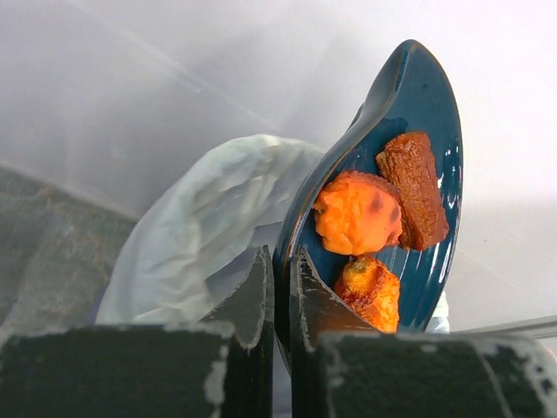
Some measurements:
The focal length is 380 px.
depth of point (313, 69)
(Unit: centimetres) -> 27.0 cm
What depth does the camera see point (37, 111) at? (Unit: centimetres) -> 33.2 cm
How much distance separates the camera from point (329, 251)? (Unit: centimetres) -> 16.2 cm
Estimate how far from the lens point (3, 292) is. (Unit: centimetres) -> 35.5 cm
Is it point (161, 374) or point (9, 113) that's farther from the camera? -> point (9, 113)
What's the distance to point (546, 34) from the camera position? (Unit: centimetres) -> 23.4 cm
What distance is there between point (161, 374) and point (313, 69)? (Unit: centimetres) -> 26.3 cm
